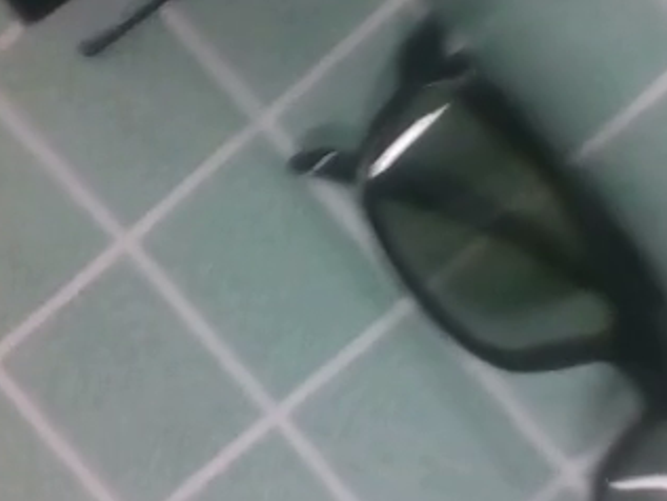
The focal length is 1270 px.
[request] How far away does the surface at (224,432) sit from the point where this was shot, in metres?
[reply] 0.280 metres.
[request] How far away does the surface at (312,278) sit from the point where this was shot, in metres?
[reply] 0.268 metres.
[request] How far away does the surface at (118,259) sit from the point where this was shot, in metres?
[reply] 0.277 metres.
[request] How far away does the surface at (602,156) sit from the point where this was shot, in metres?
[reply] 0.264 metres.
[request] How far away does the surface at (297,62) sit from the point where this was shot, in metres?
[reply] 0.269 metres.
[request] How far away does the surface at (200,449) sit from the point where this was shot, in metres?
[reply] 0.281 metres.
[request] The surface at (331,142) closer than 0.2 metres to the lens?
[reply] No.
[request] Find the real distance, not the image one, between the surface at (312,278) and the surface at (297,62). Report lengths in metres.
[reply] 0.045 metres.
